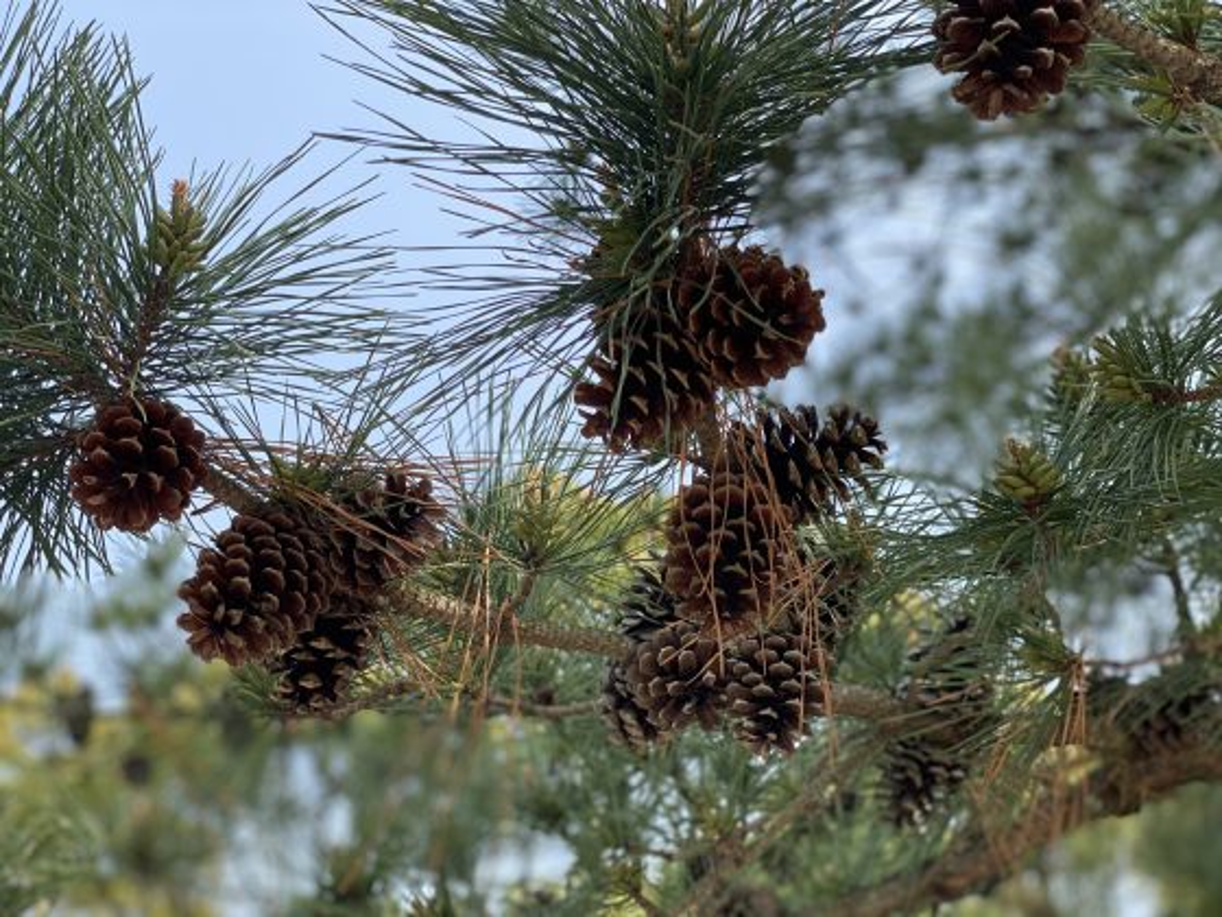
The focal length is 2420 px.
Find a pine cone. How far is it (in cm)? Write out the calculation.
Pixel: (725, 553)
Opposite edges: (725, 472), (725, 636)
Apparent size = 636 - 472 = 164 px
Physical size ≈ 7.5 cm
Depth = focal length * physical size / apparent size = 2420 * 7.5 / 164 = 110.7 cm
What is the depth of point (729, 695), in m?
1.21
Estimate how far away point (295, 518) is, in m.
1.15
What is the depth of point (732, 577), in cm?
110.7
